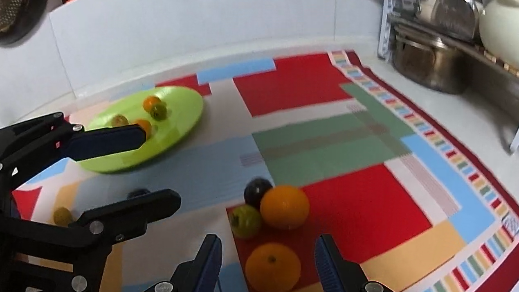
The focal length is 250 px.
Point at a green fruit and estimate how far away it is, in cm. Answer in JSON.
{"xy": [245, 220], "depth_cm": 20.3}
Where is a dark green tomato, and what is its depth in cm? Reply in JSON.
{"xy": [259, 185], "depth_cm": 22.7}
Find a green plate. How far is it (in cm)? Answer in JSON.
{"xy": [183, 102], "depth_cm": 37.7}
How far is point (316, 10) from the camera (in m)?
0.45
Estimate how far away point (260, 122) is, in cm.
34.6
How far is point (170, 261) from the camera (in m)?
0.20
